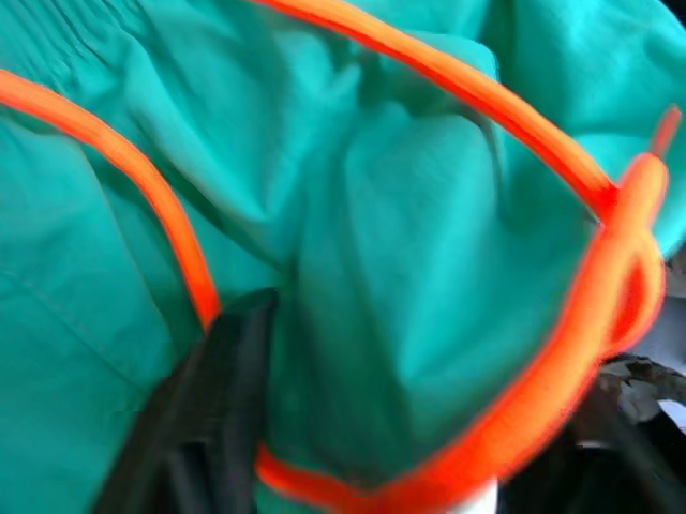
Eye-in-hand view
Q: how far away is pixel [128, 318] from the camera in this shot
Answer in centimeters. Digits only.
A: 9.5
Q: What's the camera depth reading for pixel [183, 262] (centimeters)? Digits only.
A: 9.5
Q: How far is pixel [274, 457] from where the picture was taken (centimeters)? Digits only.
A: 8.6
